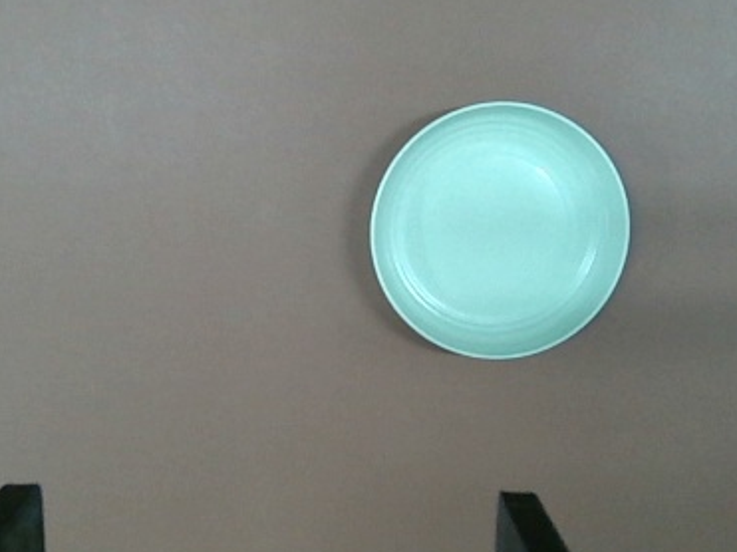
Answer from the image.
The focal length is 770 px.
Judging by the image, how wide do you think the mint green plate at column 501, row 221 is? about 19.8 centimetres
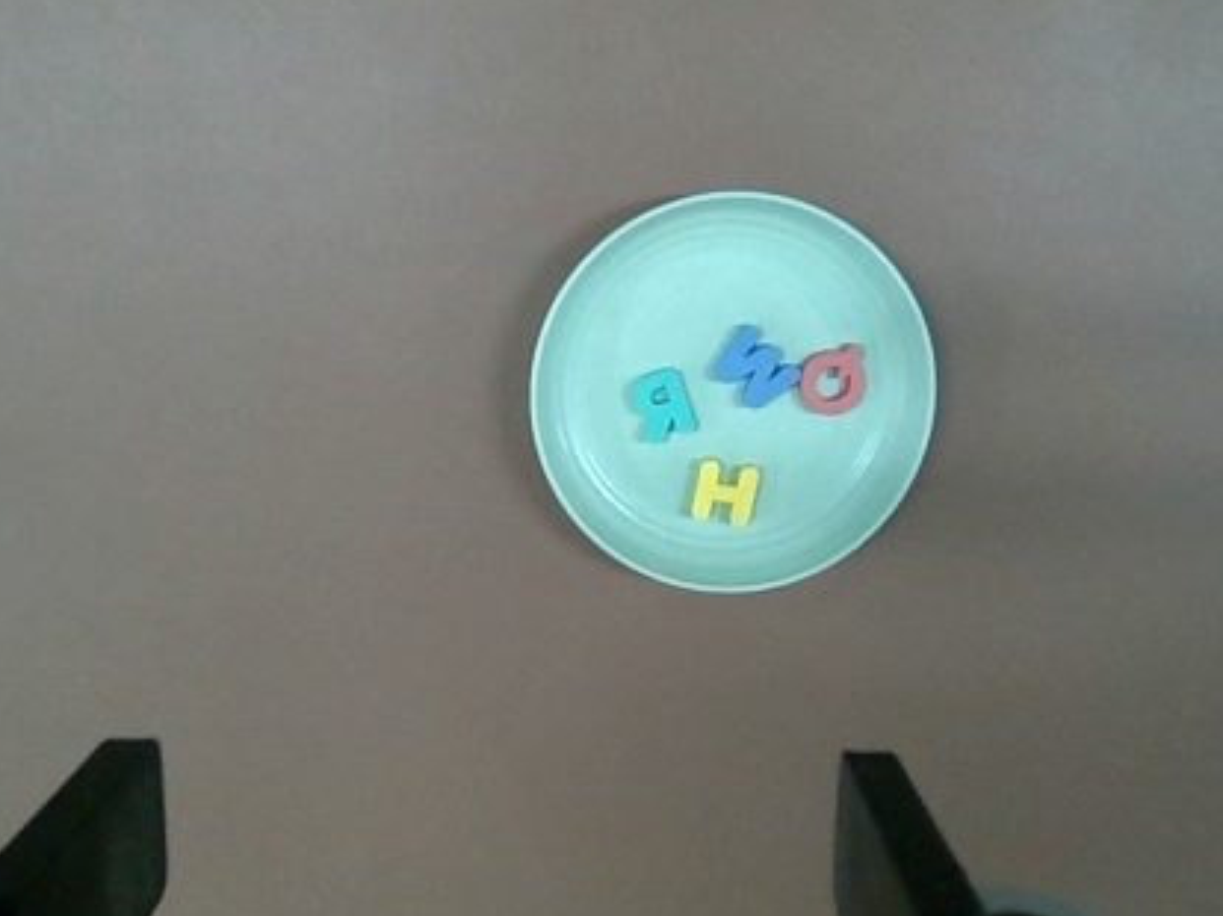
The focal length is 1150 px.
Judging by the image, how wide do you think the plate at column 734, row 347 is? about 20.0 centimetres
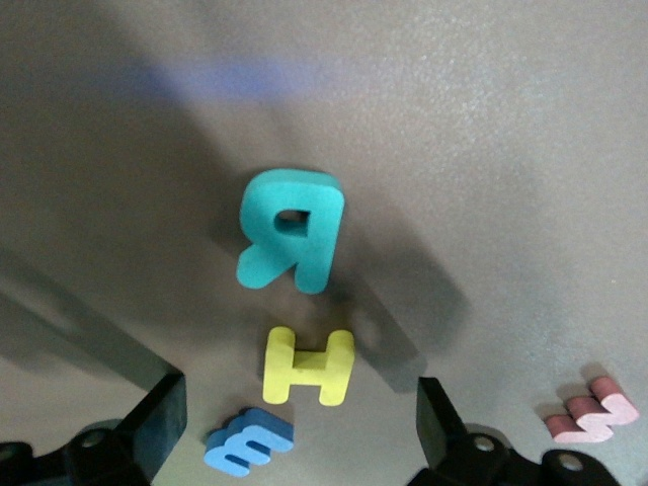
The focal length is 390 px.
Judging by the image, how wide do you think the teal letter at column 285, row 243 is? about 2.5 centimetres
